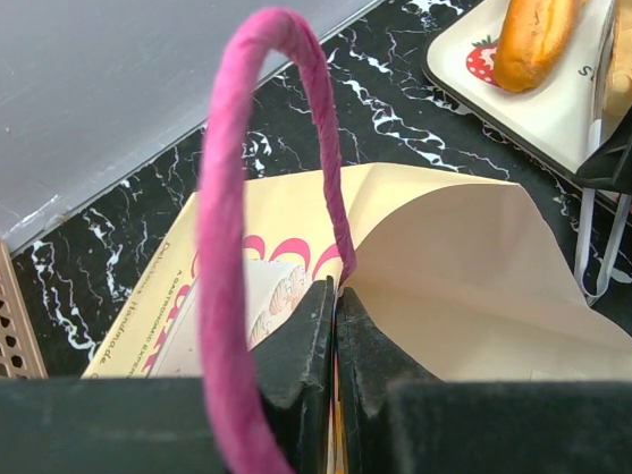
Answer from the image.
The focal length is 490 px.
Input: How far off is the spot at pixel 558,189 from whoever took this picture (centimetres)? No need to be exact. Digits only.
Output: 38
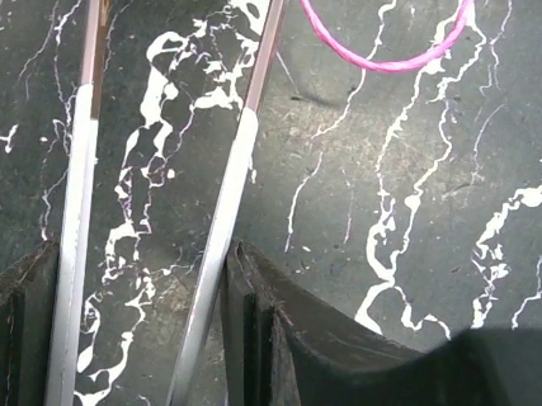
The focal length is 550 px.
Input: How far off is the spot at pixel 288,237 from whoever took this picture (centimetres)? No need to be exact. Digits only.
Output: 29
